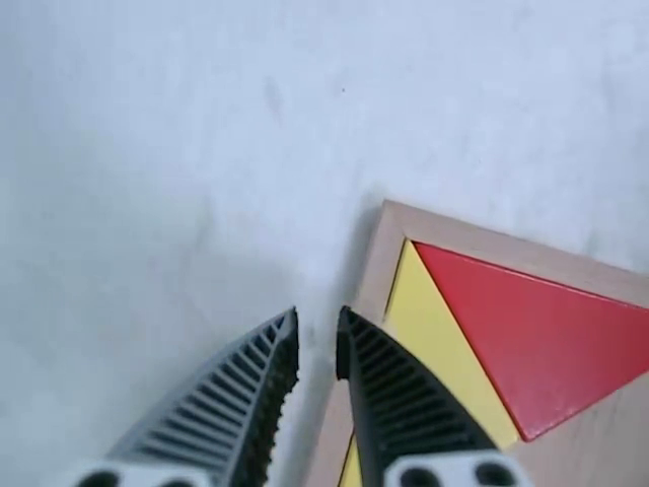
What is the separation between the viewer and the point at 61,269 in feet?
0.467

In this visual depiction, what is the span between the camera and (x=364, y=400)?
94mm

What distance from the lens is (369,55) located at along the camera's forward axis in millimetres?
153

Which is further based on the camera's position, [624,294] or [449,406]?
[624,294]

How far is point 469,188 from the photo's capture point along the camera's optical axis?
0.496 feet

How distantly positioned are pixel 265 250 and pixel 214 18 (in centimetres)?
7.8

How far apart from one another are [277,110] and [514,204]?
0.084 m

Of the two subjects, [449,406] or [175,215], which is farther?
[175,215]

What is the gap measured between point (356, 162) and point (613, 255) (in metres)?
0.090

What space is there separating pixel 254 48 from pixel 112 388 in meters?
0.116

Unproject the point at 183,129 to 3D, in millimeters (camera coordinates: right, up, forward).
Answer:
(-46, 37, 147)

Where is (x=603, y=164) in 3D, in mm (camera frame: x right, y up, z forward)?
(94, 27, 154)

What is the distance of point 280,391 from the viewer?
0.346 ft

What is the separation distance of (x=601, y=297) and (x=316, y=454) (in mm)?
100

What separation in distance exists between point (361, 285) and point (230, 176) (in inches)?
2.14

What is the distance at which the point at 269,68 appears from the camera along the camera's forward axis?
0.150 m

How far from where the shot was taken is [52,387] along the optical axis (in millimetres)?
140

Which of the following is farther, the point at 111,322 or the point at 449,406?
the point at 111,322

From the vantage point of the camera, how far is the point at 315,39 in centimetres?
15.2

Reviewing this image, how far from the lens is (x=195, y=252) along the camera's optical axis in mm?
145

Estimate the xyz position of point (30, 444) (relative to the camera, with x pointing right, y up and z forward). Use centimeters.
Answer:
(-8.9, -6.0, 13.8)
